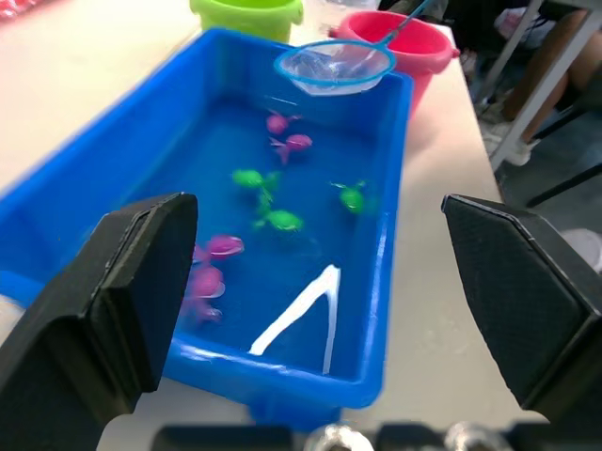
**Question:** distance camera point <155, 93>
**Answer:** 0.268 meters

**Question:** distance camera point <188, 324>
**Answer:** 0.213 meters

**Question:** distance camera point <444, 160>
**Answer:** 0.392 meters

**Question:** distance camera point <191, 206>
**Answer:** 0.094 meters

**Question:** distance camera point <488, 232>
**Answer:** 0.079 meters

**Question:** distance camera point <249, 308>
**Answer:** 0.227 meters

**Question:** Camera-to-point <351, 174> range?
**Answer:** 0.320 meters

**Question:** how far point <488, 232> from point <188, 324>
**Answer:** 0.179 meters

